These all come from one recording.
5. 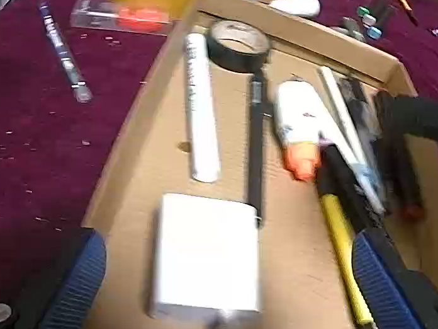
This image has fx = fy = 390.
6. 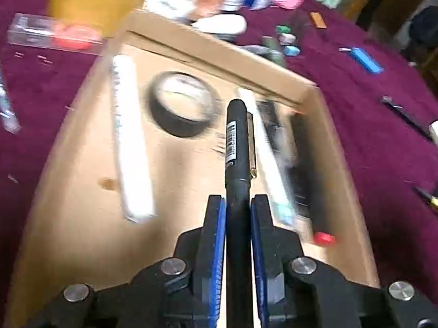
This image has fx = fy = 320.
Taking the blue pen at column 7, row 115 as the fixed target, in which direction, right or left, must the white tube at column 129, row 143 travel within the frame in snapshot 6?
left
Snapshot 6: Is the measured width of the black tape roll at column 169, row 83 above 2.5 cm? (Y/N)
Y
